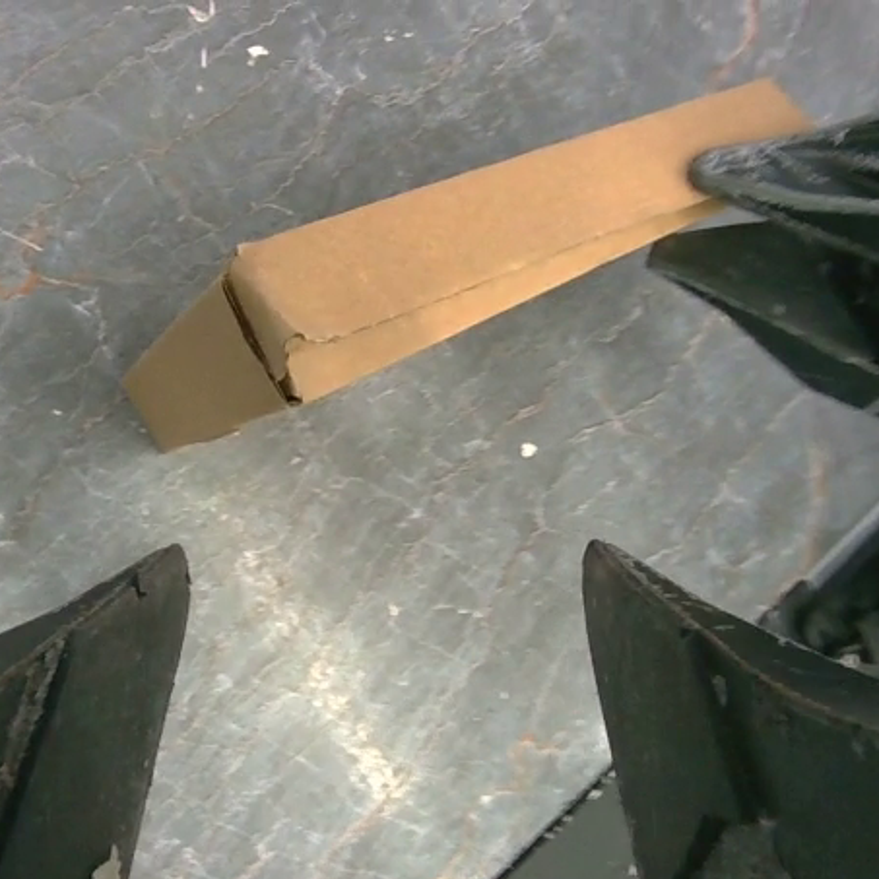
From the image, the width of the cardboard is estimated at 33 millimeters.
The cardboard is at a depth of 155 millimeters.
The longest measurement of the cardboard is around 236 millimeters.
